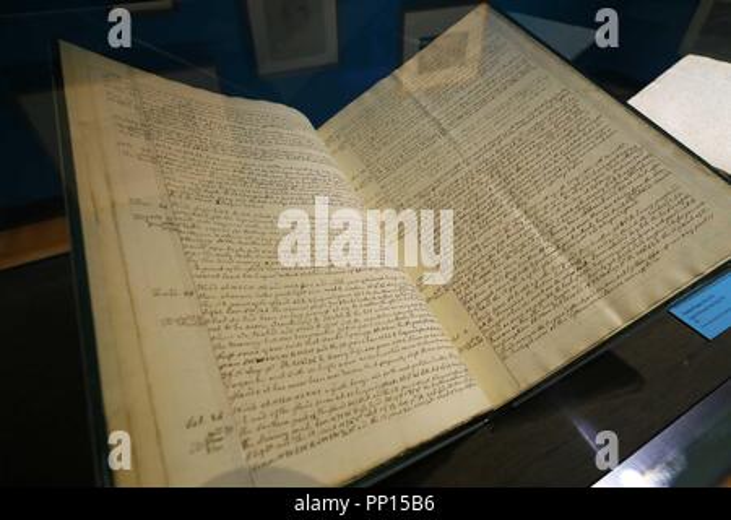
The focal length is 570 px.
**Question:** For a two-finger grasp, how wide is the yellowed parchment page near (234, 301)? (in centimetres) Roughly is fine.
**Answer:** 20 centimetres

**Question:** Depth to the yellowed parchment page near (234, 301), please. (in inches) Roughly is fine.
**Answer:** 14 inches

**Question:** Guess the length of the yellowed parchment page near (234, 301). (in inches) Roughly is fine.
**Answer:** 13 inches

